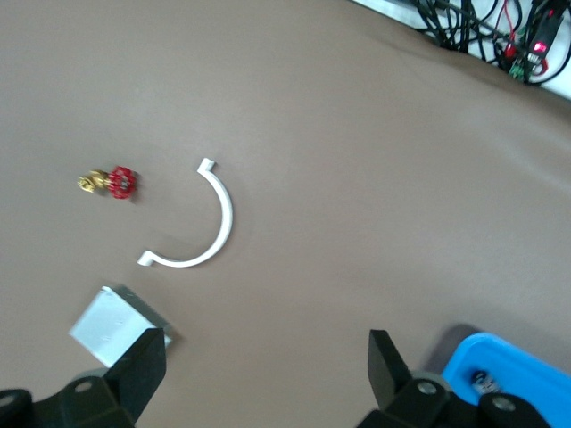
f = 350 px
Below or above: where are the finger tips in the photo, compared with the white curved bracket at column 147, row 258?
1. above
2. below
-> 2
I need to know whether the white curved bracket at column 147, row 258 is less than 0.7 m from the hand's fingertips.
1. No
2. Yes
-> 2
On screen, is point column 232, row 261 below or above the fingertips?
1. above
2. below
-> 1
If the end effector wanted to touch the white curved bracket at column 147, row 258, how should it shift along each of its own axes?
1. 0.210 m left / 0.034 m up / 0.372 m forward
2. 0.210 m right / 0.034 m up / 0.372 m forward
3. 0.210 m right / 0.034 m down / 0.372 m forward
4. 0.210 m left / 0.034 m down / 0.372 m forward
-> 4
